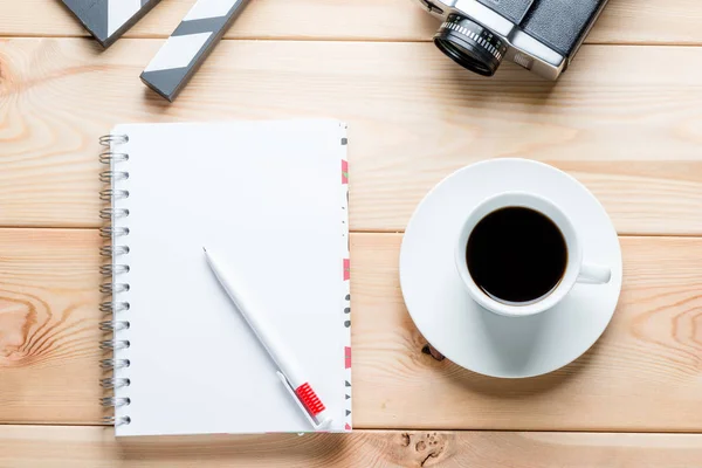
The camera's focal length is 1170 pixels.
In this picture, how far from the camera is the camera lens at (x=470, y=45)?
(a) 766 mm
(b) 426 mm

a

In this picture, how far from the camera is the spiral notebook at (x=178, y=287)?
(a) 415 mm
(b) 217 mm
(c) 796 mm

c

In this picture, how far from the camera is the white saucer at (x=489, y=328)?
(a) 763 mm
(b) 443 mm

a

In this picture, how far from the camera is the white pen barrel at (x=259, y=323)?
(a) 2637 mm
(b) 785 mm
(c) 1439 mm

b

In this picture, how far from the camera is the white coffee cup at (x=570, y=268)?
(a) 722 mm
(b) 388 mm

a

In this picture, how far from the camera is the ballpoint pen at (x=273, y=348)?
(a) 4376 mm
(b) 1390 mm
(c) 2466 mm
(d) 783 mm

d

